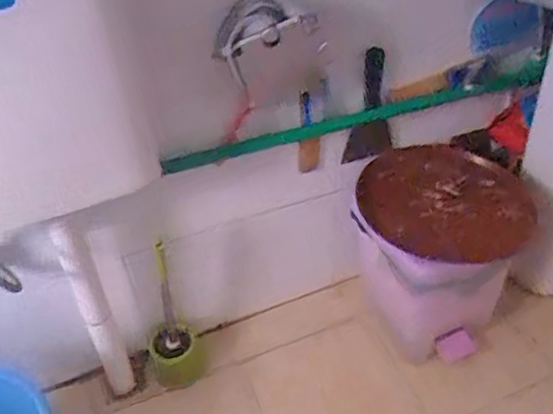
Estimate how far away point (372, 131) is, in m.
1.140
